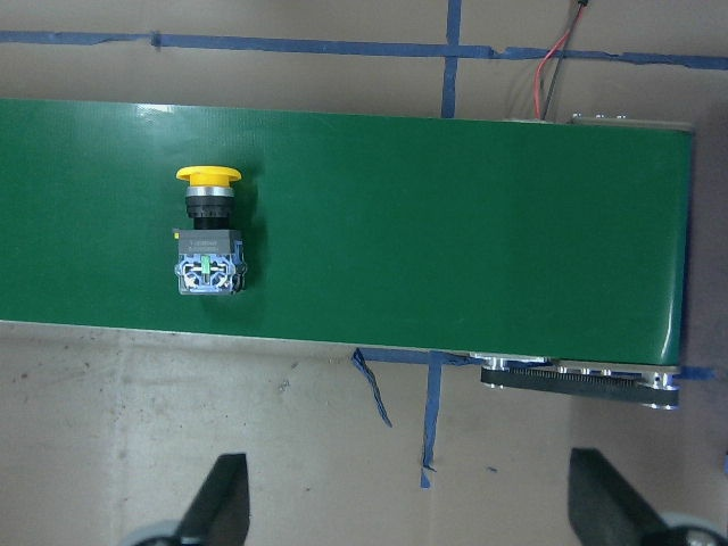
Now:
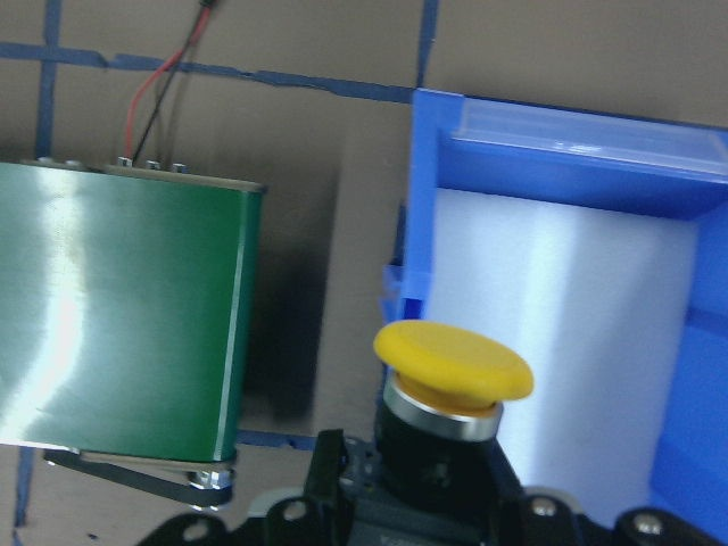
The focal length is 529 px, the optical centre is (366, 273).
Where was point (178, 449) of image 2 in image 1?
[635, 355]
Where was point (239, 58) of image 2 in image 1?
[608, 44]
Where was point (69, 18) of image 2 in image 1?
[467, 22]
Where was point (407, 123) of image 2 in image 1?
out of view
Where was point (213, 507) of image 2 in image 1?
[667, 407]
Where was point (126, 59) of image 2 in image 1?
[514, 51]
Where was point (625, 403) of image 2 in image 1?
out of view
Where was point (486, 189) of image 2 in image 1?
out of view
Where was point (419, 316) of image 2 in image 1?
out of view
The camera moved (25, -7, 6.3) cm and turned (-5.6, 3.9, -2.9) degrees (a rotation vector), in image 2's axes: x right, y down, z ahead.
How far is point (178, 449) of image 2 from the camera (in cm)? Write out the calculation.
Match in image 1: (635, 355)
Lens distortion: small
Without the rotation = (635, 355) rotated by (5.6, -3.9, 2.9) degrees = (585, 313)
Shift in x = 585 − 178 = 407 px
Pixels from centre = 585 − 366 = 219 px
Depth = (focal length × move right − pixels from centre × move ahead) ÷ shift = (529 × 25 − 219 × 6.3) ÷ 407 = (13225 − 1379.7) ÷ 407 = 11845.3 ÷ 407 = 29.1 cm
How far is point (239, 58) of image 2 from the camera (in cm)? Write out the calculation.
Match in image 1: (608, 44)
Lens distortion: small
Without the rotation = (608, 44) rotated by (5.6, -3.9, 2.9) degrees = (588, 0)
Shift in x = 588 − 239 = 349 px
Pixels from centre = 588 − 366 = 222 px
Depth = (focal length × move right − pixels from centre × move ahead) ÷ shift = (529 × 25 − 222 × 6.3) ÷ 349 = (13225 − 1398.6) ÷ 349 = 11826.4 ÷ 349 = 33.9 cm
